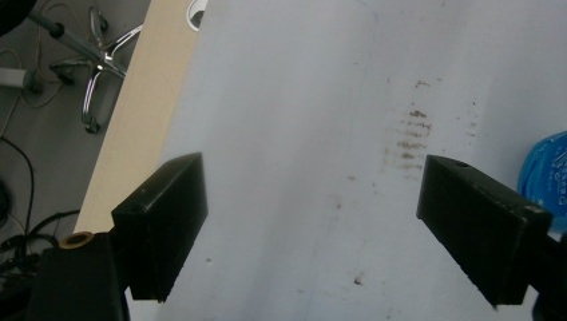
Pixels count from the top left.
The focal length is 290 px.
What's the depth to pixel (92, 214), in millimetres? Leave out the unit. 359
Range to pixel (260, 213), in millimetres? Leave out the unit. 309
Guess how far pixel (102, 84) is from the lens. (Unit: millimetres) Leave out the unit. 1171
